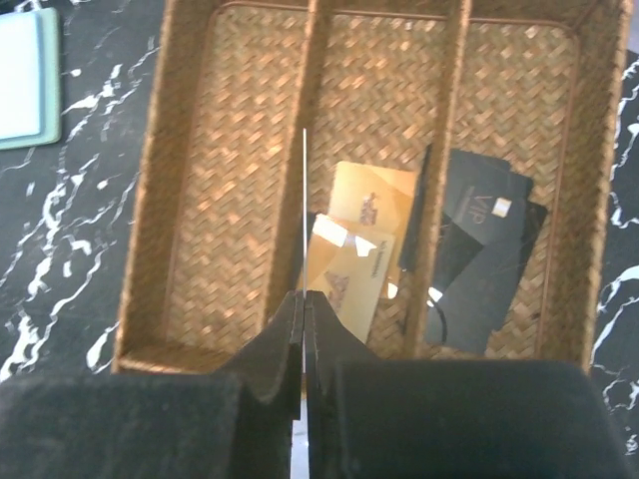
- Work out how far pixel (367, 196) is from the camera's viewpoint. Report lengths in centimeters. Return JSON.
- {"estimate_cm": 29.0}
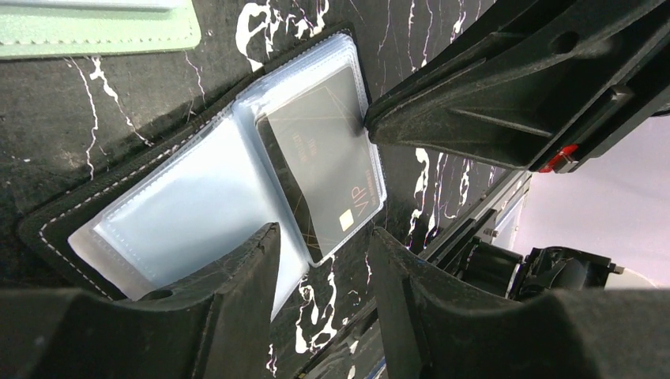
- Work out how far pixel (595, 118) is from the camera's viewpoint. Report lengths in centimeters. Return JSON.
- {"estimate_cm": 14.1}
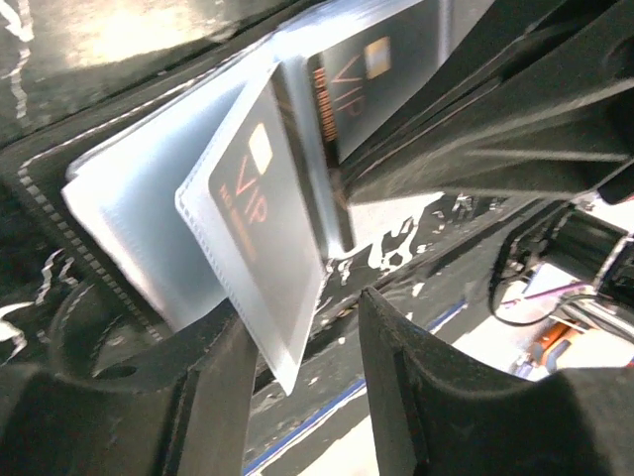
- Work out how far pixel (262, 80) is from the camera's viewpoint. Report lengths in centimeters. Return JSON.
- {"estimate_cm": 11.5}
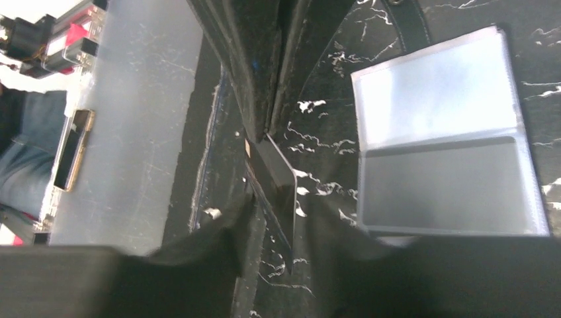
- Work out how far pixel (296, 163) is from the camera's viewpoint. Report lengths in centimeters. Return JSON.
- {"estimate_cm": 26.1}
